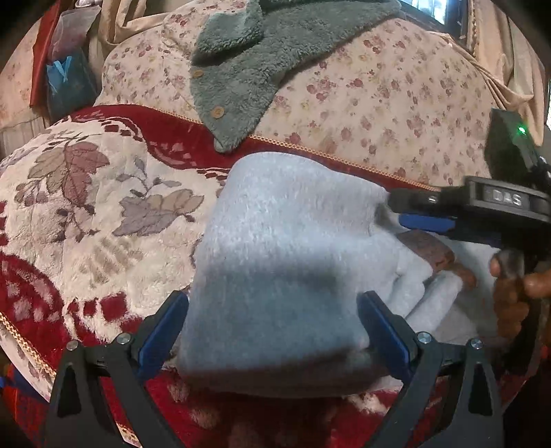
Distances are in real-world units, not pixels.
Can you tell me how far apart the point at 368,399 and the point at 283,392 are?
0.236 feet

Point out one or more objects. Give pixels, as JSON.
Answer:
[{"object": "red floral blanket", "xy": [86, 207]}]

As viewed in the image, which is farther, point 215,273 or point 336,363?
point 215,273

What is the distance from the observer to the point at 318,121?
15.80 inches

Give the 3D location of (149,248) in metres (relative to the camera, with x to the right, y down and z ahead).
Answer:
(-0.133, 0.017, 0.197)

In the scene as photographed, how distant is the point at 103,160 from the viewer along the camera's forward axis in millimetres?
249

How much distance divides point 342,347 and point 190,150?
426mm

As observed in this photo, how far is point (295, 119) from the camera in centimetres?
40.2

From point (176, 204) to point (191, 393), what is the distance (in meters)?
0.235

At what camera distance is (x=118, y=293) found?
15.0 cm

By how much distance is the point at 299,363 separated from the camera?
3.62 inches

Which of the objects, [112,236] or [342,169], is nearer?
[112,236]

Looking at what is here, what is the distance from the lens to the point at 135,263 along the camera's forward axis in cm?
17.9

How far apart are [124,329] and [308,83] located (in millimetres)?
533

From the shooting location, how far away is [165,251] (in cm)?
19.6

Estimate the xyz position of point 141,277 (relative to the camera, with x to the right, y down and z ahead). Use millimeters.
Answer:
(-125, 42, 167)

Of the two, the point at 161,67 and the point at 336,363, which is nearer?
the point at 336,363

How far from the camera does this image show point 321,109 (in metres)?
0.397
